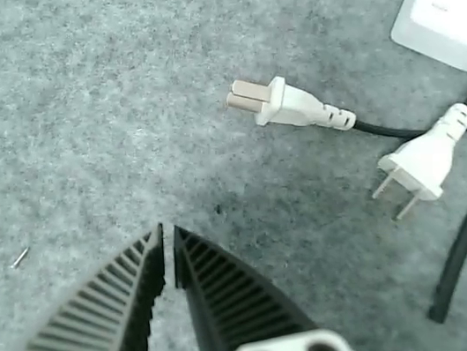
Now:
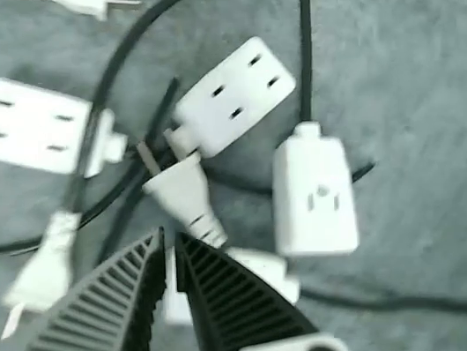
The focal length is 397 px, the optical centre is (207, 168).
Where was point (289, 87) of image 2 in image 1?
out of view
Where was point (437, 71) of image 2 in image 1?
out of view
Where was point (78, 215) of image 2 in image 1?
out of view
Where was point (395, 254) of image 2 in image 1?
out of view
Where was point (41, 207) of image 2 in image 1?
[437, 100]
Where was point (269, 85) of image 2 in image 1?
out of view
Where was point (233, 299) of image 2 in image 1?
on the gripper
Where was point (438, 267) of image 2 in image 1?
out of view
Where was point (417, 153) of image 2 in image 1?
out of view
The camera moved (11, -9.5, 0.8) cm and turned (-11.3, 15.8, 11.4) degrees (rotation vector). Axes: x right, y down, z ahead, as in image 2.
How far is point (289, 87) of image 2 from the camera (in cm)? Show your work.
In image 1: out of view, so can't triangulate
Depth ≈ 17.4 cm
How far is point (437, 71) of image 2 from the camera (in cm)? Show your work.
In image 1: out of view, so can't triangulate
Depth ≈ 21.1 cm
